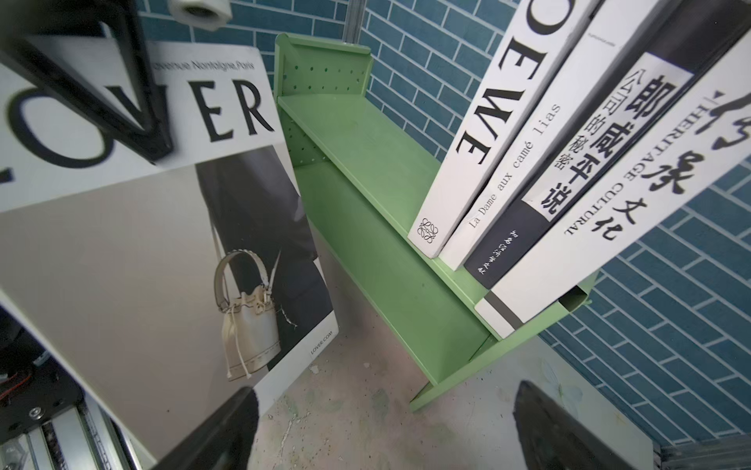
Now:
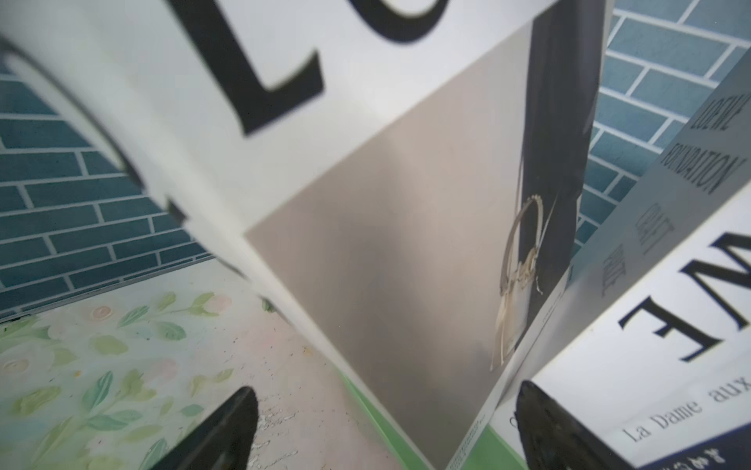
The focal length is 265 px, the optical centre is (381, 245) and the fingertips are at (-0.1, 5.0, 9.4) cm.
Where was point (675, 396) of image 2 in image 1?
[486, 192]
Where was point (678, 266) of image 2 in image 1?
[473, 112]
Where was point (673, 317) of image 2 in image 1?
[474, 139]
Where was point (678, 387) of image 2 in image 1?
[482, 184]
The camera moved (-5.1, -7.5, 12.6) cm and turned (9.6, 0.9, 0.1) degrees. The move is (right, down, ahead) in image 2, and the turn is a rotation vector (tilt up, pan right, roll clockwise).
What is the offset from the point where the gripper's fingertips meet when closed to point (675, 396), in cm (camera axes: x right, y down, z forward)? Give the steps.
In image 1: (486, 192)
Lens distortion: small
Without the rotation = (486, 192) rotated by (-9.6, -0.9, -0.1) degrees = (479, 237)
Parallax in x = 479 - 675 = -196 px
Pixels from centre = 479 - 381 = 98 px
Depth = (focal length × move right - pixels from centre × move ahead) / parallax = (265 × (-5.1) - 98 × 12.6) / (-196) = (-1351.5 - 1234.8) / (-196) = -2586.3 / (-196) = 13.2 cm
Right of the camera ≈ 14.7 cm
Down from the camera ≈ 7.0 cm
Offset = (right, down, depth) - fingertips = (14.7, 7.0, 13.2) - (-0.1, 5.0, 9.4) = (14.8, 2.0, 3.8) cm
If I closed now, would that point be between the fingertips? no
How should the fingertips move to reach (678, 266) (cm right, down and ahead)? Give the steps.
In image 1: (473, 112)
Lens distortion: small
Without the rotation = (473, 112) rotated by (-9.6, -0.9, -0.1) degrees = (462, 164)
Parallax in x = 462 - 678 = -216 px
Pixels from centre = 462 - 381 = 81 px
Depth = (focal length × move right - pixels from centre × move ahead) / parallax = (265 × (-5.1) - 81 × 12.6) / (-216) = (-1351.5 - 1020.6) / (-216) = -2372.1 / (-216) = 11.0 cm
Right of the camera ≈ 12.3 cm
Down from the camera ≈ 0.7 cm
Offset = (right, down, depth) - fingertips = (12.3, 0.7, 11.0) - (-0.1, 5.0, 9.4) = (12.4, -4.3, 1.6) cm
If I closed now, would that point be between the fingertips? no
